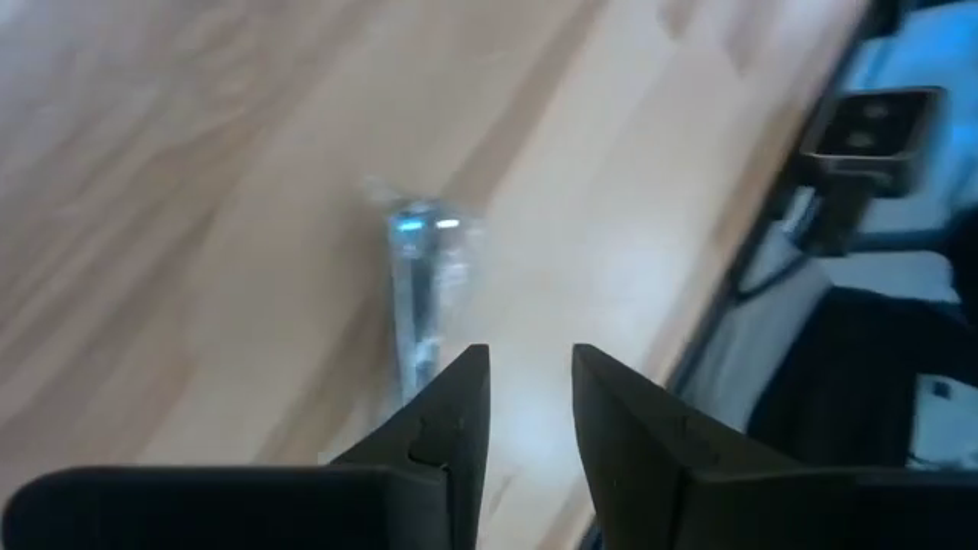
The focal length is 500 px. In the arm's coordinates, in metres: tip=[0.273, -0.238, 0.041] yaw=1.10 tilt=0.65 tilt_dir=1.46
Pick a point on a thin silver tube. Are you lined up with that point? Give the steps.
Thin silver tube: pixel (414, 298)
Where the gripper would land, going straight down: (429, 325)
Offset right in the image ≈ -0.005 m
Offset up in the image ≈ 0.009 m
Image right, in the arm's axes = (cos(yaw), sin(yaw)) = (cos(1.10), sin(1.10)) = (0.454, 0.891)
Image up, in the arm's axes = (-sin(yaw), cos(yaw)) = (-0.891, 0.454)
Move = offset right × image right + offset up × image up = -0.005 × (0.454, 0.891) + 0.009 × (-0.891, 0.454) = (-0.010, 0.000) m
Target = tip + move = (0.273, -0.238) + (-0.010, 0.000) = (0.263, -0.238) m
Distance to move = √((-0.010)² + 0.000²) = 0.010 m
Lined up (within 0.02 m)? 0.010 < 0.02, so yes
